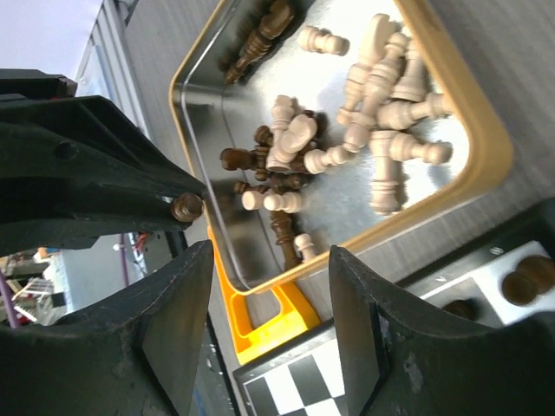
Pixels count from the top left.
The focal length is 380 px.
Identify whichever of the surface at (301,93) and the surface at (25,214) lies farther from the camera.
That would be the surface at (301,93).
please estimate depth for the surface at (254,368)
The camera is 12.3 inches from the surface at (254,368).
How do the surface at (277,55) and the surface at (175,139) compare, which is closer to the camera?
It looks like the surface at (277,55) is nearer.
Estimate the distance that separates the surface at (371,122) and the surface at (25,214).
Somewhere around 7.0 inches.
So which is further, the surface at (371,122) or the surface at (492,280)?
The surface at (371,122) is further away.
